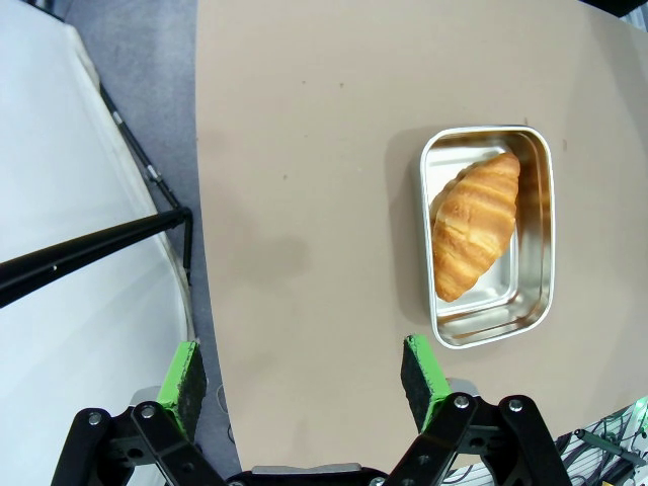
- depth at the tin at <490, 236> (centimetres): 28.6
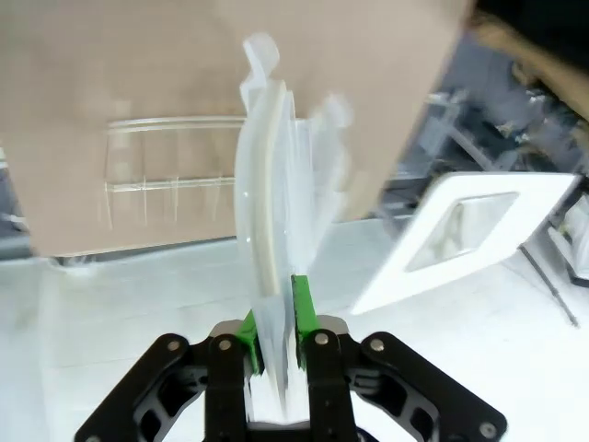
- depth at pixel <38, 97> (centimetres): 25.4
